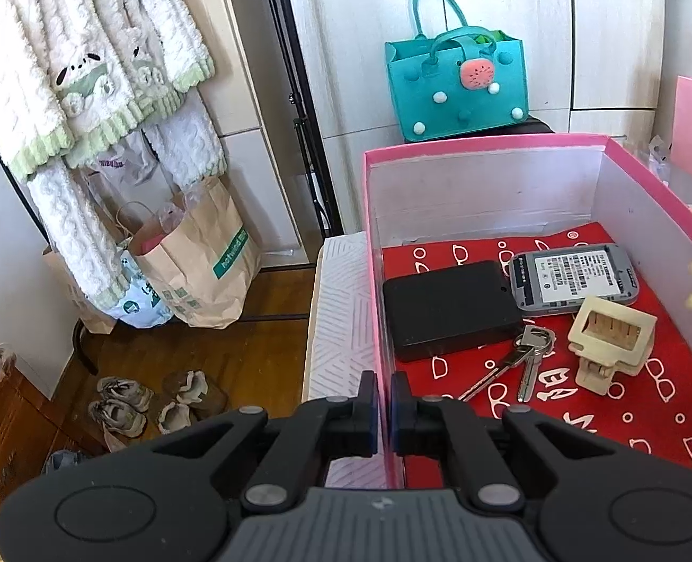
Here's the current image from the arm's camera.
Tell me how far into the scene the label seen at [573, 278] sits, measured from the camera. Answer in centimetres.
I'd estimate 26.2 cm.
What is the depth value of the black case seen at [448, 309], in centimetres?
26.8 cm, roughly.
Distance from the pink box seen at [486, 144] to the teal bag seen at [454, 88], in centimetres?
roughly 56.5 cm
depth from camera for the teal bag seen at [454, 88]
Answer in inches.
It's about 29.3 in away.
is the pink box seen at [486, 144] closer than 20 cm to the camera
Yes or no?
No.
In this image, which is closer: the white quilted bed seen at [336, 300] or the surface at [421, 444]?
The surface at [421, 444] is the nearer one.
